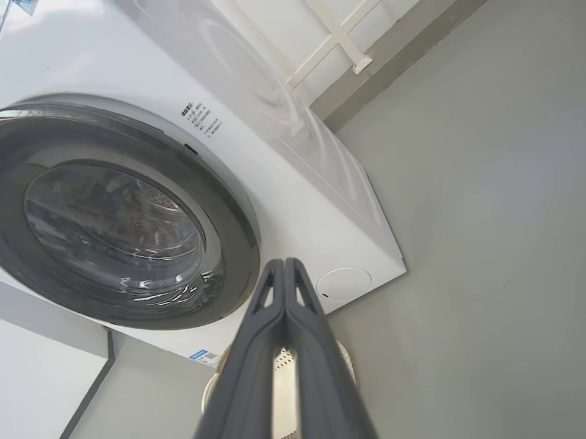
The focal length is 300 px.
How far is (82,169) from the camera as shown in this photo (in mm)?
395

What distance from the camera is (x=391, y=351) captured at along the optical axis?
0.52 meters

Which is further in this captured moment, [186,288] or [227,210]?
[186,288]

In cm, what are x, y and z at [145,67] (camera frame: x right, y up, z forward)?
(-16.1, 16.6, 31.1)

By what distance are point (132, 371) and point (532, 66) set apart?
1705mm

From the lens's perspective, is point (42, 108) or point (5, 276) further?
point (5, 276)

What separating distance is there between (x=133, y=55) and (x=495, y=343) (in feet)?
1.89

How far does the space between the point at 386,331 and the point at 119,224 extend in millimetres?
504

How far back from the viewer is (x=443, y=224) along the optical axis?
588 mm

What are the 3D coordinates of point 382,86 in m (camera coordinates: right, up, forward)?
(0.310, 0.462, 1.052)

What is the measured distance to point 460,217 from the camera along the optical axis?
0.57 m

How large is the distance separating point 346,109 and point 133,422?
136.3 centimetres

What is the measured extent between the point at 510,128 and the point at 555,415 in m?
0.50

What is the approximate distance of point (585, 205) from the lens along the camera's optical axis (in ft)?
1.43

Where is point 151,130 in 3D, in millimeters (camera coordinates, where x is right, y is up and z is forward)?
(-159, 100, 325)

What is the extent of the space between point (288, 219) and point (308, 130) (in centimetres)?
20.9

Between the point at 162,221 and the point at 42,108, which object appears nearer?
the point at 42,108

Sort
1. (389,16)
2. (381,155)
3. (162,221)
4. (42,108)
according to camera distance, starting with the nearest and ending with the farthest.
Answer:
(42,108)
(162,221)
(381,155)
(389,16)

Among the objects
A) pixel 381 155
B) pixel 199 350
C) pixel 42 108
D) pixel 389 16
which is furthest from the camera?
pixel 389 16

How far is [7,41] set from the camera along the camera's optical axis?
0.28 meters

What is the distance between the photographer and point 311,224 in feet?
1.53

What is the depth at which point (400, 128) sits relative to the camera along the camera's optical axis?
2.848 ft

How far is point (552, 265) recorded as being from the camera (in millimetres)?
423
